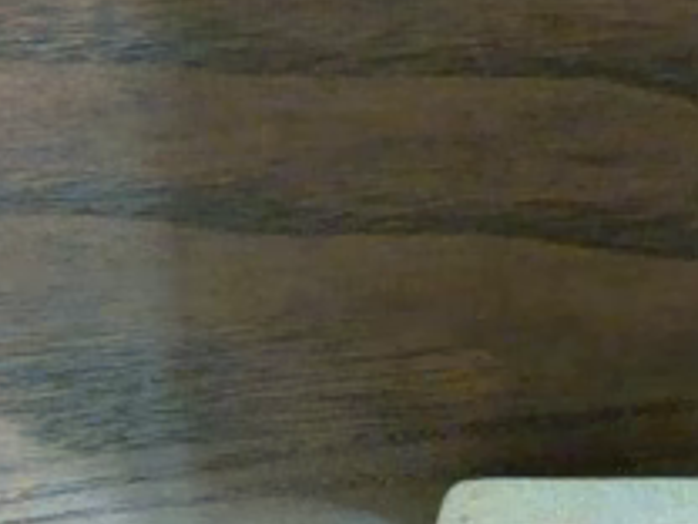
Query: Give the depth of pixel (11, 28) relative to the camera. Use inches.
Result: 4.1
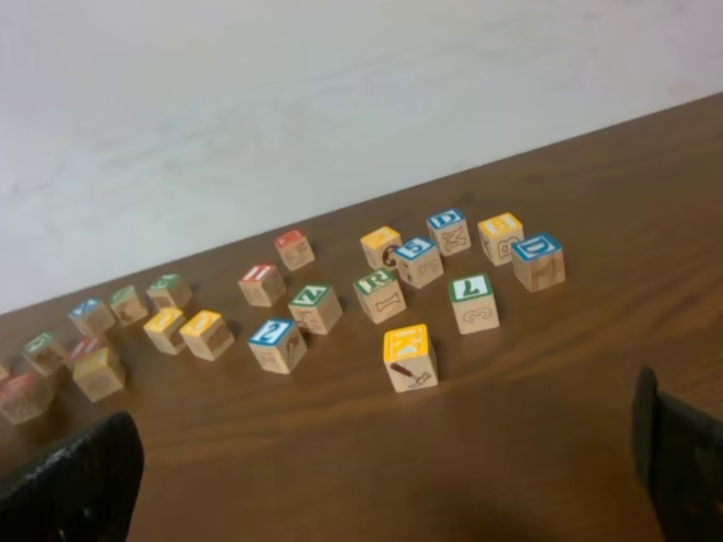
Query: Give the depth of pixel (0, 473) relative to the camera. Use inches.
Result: 15.5
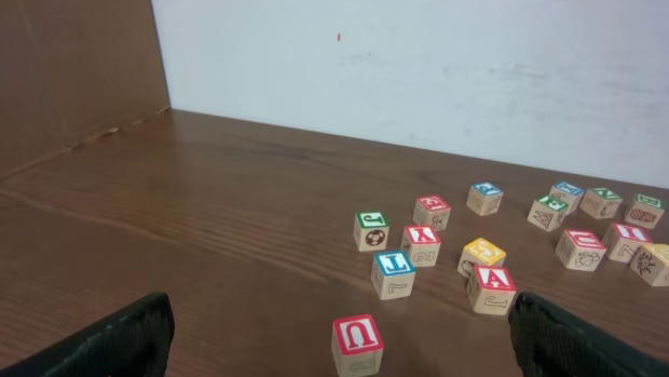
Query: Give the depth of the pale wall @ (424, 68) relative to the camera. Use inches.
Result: 21.7
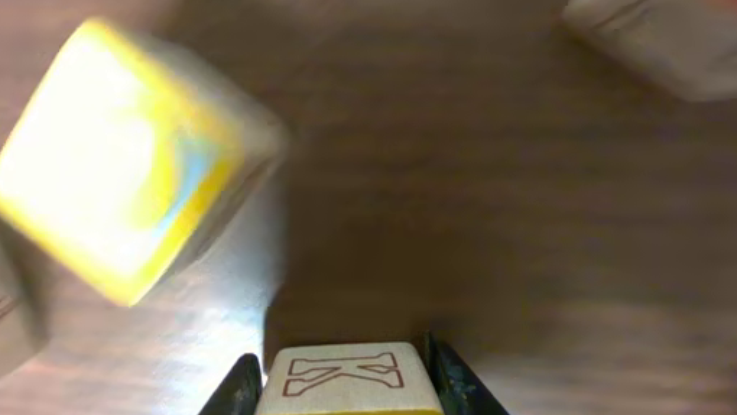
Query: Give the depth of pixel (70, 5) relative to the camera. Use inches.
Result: 3.5
